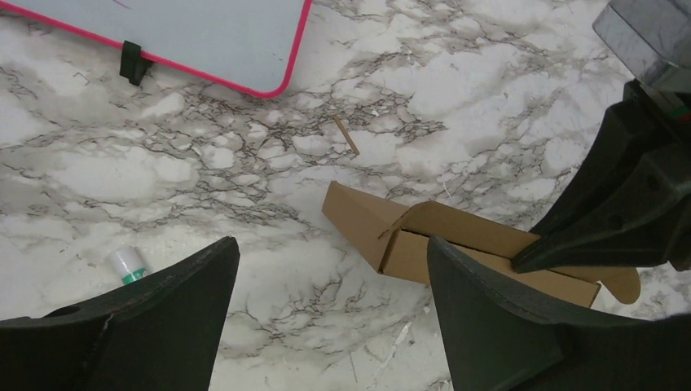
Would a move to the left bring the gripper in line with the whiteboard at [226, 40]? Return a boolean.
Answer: true
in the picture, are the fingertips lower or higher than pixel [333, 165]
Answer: lower
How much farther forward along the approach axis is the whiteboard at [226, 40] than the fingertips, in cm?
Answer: approx. 22.2 cm
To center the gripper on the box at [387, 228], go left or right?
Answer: right
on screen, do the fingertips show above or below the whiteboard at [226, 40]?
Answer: below
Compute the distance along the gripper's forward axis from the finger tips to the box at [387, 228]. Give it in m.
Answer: approx. 0.041 m
